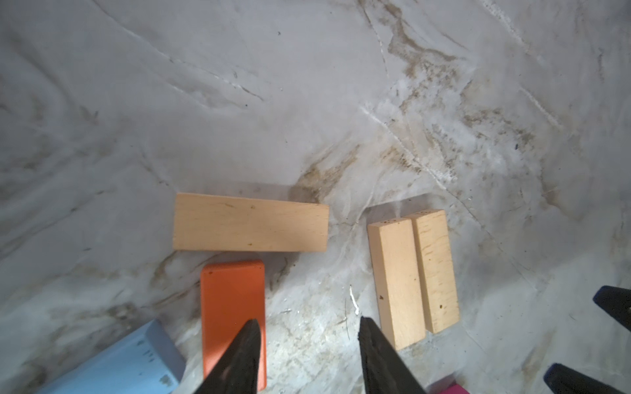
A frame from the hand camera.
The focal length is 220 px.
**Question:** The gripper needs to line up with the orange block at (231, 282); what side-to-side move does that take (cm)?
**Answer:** Left by 3.8 cm.

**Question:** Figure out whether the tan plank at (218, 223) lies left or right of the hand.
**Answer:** Left.

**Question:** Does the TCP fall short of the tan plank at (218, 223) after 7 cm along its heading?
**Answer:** No.

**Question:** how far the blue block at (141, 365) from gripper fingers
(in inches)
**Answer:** 3.0 in.

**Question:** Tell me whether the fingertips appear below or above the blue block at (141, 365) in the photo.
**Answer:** Above.

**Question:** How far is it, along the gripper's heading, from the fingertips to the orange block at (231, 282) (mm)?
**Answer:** 20 mm.

